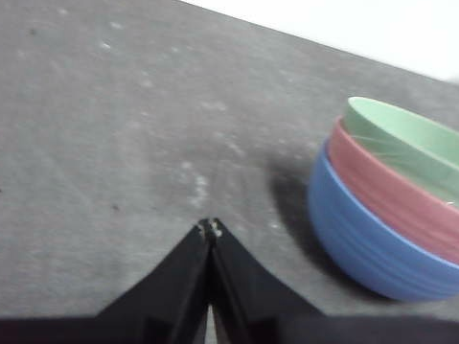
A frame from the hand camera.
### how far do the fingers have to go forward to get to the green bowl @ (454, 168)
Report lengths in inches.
4 inches

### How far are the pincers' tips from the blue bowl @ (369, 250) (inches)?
7 inches

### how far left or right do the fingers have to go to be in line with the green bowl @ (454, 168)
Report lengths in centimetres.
right 13 centimetres

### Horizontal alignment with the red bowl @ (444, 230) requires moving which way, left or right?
right

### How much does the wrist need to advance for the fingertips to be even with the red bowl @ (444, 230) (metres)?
0.10 metres

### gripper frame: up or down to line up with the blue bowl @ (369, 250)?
down

